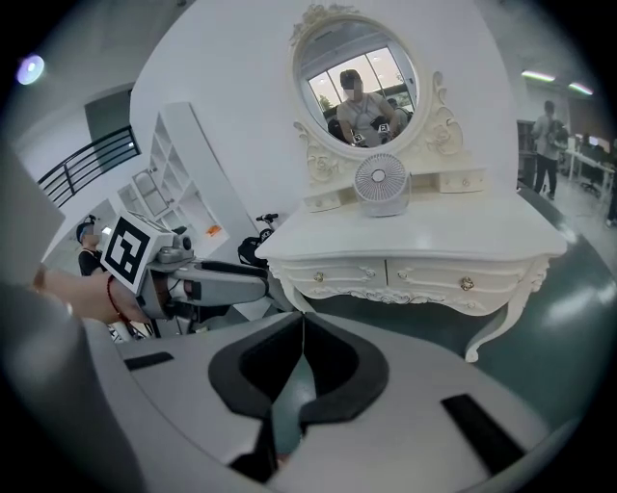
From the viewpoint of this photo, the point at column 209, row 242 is 1.246m away.
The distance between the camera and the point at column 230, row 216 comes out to 1.059m.
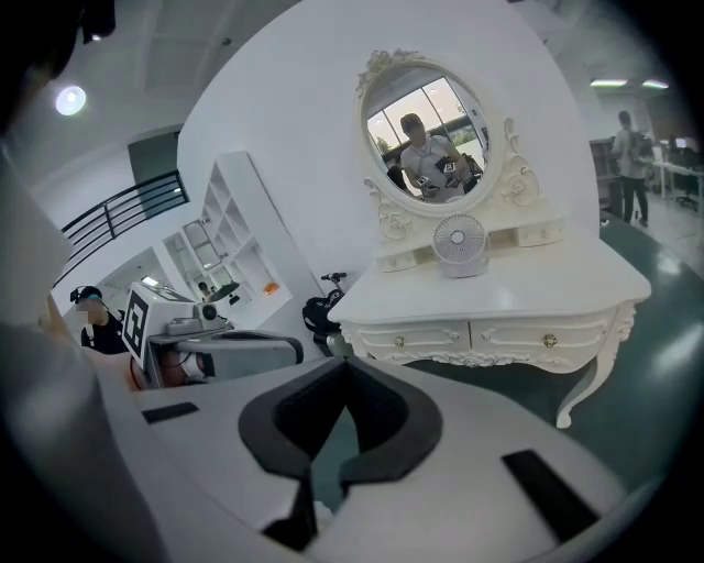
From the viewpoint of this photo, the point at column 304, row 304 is 1.223m away.
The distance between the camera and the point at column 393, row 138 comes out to 0.538m.
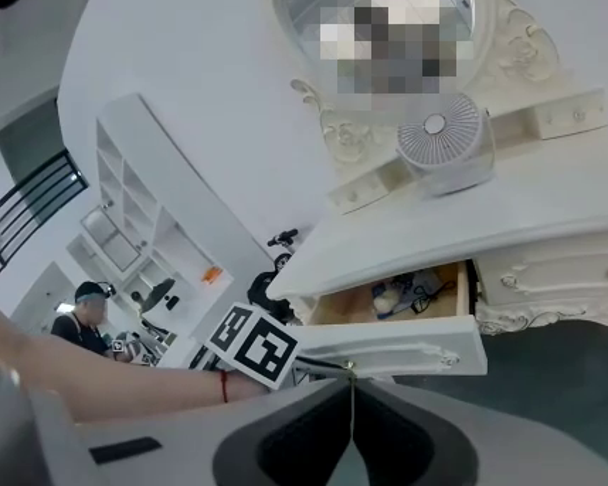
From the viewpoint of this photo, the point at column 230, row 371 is 0.211m away.
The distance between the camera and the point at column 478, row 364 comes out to 0.179m.
